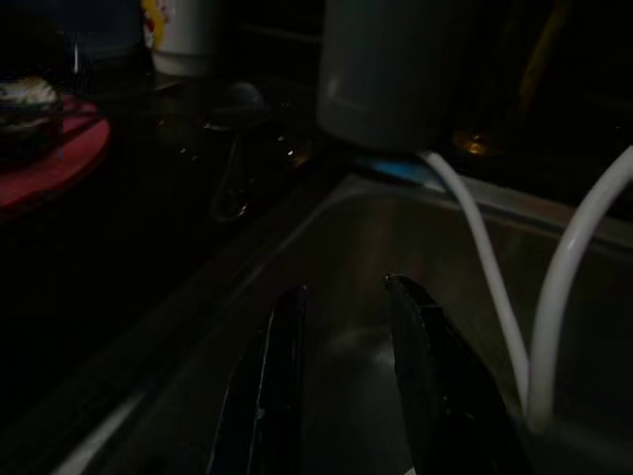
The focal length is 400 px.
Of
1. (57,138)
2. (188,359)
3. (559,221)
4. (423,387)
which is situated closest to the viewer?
(423,387)

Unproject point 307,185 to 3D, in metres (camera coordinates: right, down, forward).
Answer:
(-0.005, -0.031, 0.288)

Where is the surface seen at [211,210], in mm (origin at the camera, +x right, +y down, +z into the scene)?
(-58, -10, 223)

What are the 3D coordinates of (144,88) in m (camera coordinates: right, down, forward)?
(-0.172, -0.141, 0.403)

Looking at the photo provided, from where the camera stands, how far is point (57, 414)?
124 millimetres

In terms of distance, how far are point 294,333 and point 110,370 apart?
0.093 meters

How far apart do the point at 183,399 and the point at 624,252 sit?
0.305m

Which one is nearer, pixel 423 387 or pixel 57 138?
pixel 423 387

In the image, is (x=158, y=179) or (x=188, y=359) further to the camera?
(x=158, y=179)

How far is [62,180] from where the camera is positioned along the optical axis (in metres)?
0.198

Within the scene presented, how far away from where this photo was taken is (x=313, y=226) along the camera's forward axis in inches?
10.94

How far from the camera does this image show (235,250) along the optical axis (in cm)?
21.3

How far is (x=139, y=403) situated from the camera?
0.146m

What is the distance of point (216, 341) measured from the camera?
185mm

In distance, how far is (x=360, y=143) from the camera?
313mm

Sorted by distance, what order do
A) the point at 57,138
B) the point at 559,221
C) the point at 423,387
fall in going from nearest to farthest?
the point at 423,387 → the point at 57,138 → the point at 559,221

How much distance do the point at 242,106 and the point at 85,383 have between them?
289mm

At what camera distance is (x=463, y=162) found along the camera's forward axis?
13.18 inches

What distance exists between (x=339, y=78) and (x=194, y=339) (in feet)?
0.723

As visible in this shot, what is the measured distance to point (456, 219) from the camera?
30.8cm

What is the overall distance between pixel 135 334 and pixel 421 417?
0.386 feet

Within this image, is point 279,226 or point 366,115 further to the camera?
point 366,115

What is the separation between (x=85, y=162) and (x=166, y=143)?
0.254 ft
